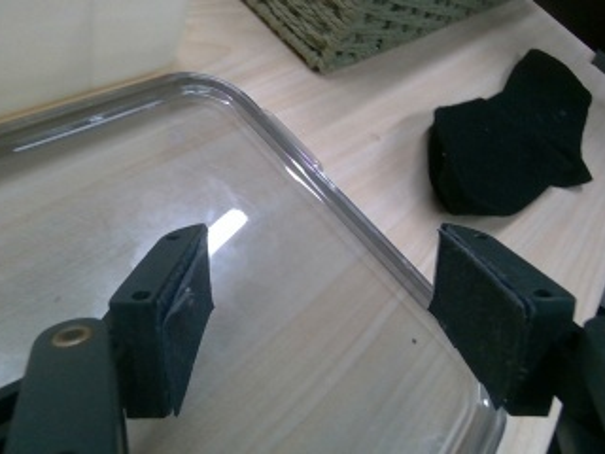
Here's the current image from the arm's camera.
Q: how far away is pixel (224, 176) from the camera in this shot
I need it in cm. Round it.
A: 17 centimeters
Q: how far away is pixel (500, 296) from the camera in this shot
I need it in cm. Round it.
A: 8 centimeters
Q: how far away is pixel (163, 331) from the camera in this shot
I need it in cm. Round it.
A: 7 centimeters
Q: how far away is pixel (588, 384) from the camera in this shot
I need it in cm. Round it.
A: 6 centimeters
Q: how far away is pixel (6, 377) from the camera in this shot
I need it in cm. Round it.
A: 11 centimeters
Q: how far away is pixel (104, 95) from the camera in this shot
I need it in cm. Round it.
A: 17 centimeters
